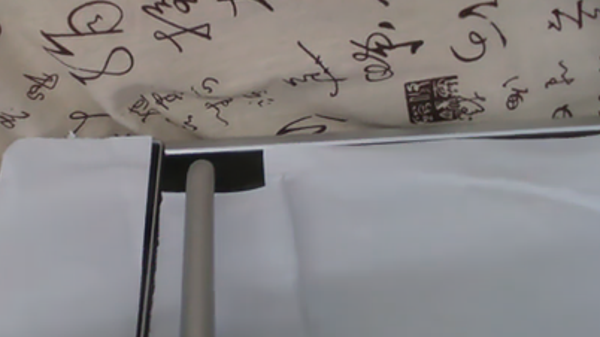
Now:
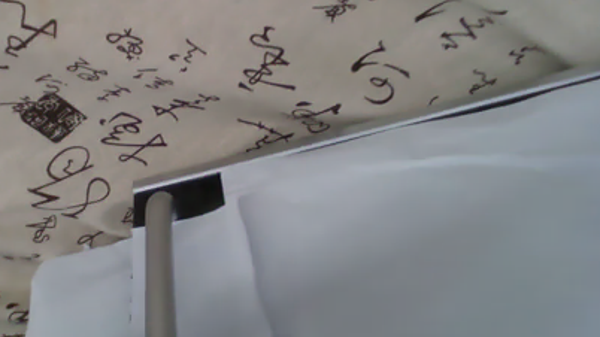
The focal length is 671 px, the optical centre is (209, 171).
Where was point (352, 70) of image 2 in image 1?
[459, 16]
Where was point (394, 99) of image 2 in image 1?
[479, 62]
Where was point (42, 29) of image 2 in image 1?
out of view
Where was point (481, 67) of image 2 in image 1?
[567, 61]
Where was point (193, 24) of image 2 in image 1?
out of view
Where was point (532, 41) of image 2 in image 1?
out of view
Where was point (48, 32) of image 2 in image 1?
out of view
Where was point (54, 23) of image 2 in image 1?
out of view
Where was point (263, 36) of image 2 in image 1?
out of view
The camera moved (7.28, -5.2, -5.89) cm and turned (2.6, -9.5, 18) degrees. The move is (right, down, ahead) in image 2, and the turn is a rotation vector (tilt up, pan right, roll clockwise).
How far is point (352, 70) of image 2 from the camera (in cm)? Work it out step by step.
Match in image 1: (459, 16)
Lens distortion: small
With the camera's turn undone = (459, 16) rotated by (-2.6, 9.5, -18) degrees = (528, -54)
Parallax in x = 528 − 352 = 176 px
Pixels from centre = 528 − 209 = 319 px
Depth = (focal length × move right − pixels from centre × move ahead) ÷ parallax = (671 × 7.28 − 319 × (-5.89)) ÷ 176 = (4884.88 − (-1878.91)) ÷ 176 = 6763.79 ÷ 176 = 38.4 cm
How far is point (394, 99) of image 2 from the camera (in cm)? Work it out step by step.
Match in image 1: (479, 62)
Lens distortion: small
With the camera's turn undone = (479, 62) rotated by (-2.6, 9.5, -18) degrees = (566, -16)
Parallax in x = 566 − 394 = 172 px
Pixels from centre = 566 − 209 = 357 px
Depth = (focal length × move right − pixels from centre × move ahead) ÷ parallax = (671 × 7.28 − 357 × (-5.89)) ÷ 172 = (4884.88 − (-2102.73)) ÷ 172 = 6987.61 ÷ 172 = 40.6 cm
